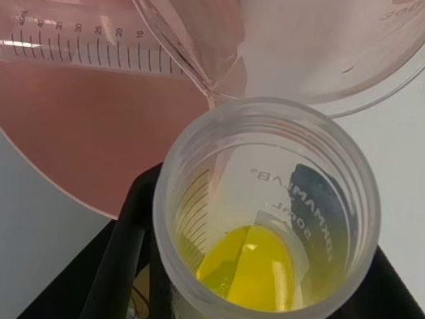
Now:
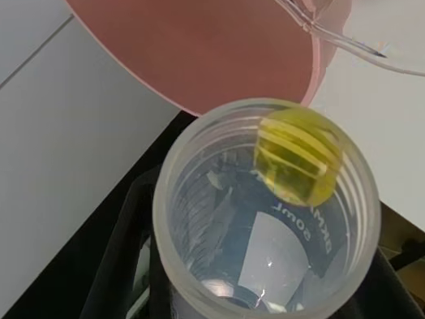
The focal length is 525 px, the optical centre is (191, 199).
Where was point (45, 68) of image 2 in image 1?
out of view
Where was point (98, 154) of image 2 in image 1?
[0, 280]
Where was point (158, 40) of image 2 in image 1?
[72, 145]
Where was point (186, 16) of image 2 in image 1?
[99, 125]
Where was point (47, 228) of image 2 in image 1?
out of view
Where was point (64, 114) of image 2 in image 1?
out of view
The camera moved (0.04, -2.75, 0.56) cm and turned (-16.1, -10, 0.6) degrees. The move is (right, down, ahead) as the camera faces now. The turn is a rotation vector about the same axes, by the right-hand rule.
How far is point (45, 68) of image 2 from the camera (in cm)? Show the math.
Same point in image 1: out of view, so can't triangulate
Depth ≈ 43.2 cm
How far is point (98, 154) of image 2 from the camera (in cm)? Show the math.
Same point in image 1: (0, 280)
Lens distortion: small
With the camera's turn undone = (0, 280) rotated by (16.1, 10, -0.6) degrees = (100, 132)
Parallax in y = 132 - 154 = -22 px
Pixels from centre = 132 - 199 = -67 px
Depth = (focal length * move down - pixels from centre * move ahead) / parallax = (525 * (-2.75) - (-67) * 0.56) / (-22) = (-1443.75 - (-37.52)) / (-22) = -1406.23 / (-22) = 63.9 cm
